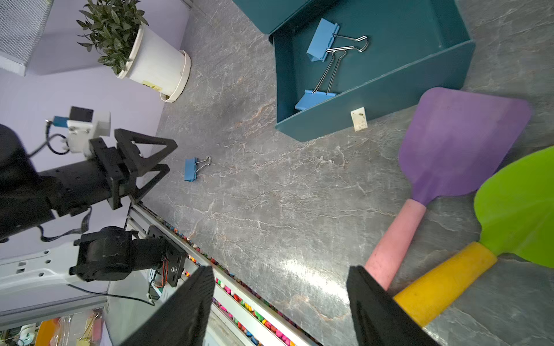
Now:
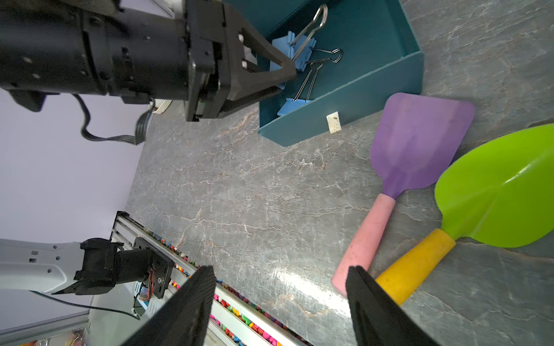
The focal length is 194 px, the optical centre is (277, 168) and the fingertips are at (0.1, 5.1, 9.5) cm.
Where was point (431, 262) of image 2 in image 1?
[467, 278]
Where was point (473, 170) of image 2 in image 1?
[523, 180]
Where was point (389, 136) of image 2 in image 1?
[422, 136]
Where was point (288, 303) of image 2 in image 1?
[303, 304]
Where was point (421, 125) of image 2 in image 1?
[461, 125]
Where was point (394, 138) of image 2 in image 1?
[428, 138]
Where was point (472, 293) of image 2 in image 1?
[513, 315]
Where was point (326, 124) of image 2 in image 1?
[350, 120]
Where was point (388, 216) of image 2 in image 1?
[418, 224]
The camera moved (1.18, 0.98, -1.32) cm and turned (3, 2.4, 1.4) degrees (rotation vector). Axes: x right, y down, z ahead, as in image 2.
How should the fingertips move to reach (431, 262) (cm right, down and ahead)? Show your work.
In image 1: (467, 278)
Lens distortion: small
Without the rotation = (467, 278) rotated by (-3, -2.4, -1.4) degrees = (460, 282)
Shift in x = 460 - 431 = 29 px
Pixels from centre = 460 - 277 = 183 px
Depth = (focal length * move right - pixels from centre * move ahead) / shift = (194 * 1.18 - 183 * (-1.32)) / 29 = (228.92 - (-241.56)) / 29 = 470.48 / 29 = 16.2 cm
Right of the camera ~ 12.8 cm
Down from the camera ~ 7.4 cm
Offset = (right, down, depth) - fingertips = (12.8, 7.4, 16.2) - (0.1, 5.1, 9.5) = (12.7, 2.3, 6.7) cm
Is that point where the fingertips would close? no
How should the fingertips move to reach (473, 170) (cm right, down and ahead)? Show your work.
In image 1: (523, 180)
Lens distortion: small
Without the rotation = (523, 180) rotated by (-3, -2.4, -1.4) degrees = (504, 184)
Shift in x = 504 - 473 = 31 px
Pixels from centre = 504 - 277 = 227 px
Depth = (focal length * move right - pixels from centre * move ahead) / shift = (194 * 1.18 - 227 * (-1.32)) / 31 = (228.92 - (-299.64)) / 31 = 528.56 / 31 = 17.1 cm
Right of the camera = (x - centre x) * depth / focal length = (473 - 277) * 17.1 / 194 = 17.3 cm
Down from the camera = (y - centre y) * depth / focal length = (170 - 168) * 17.1 / 194 = 0.2 cm
Offset = (right, down, depth) - fingertips = (17.3, 0.2, 17.1) - (0.1, 5.1, 9.5) = (17.2, -4.9, 7.6) cm
Is that point where the fingertips would close? no
